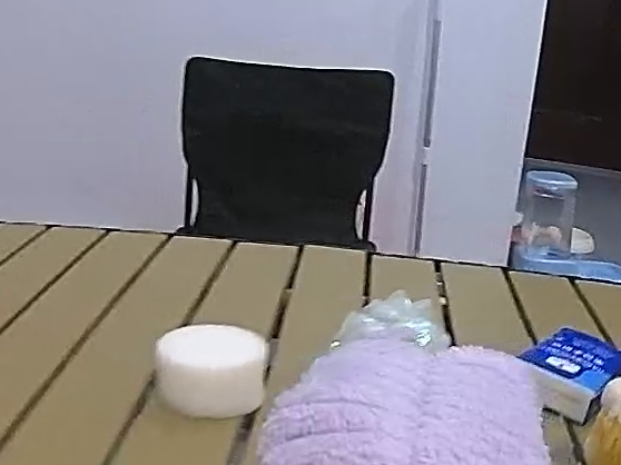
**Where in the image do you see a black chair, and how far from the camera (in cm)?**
(286, 154), 138.2 centimetres

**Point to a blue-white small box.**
(573, 367)

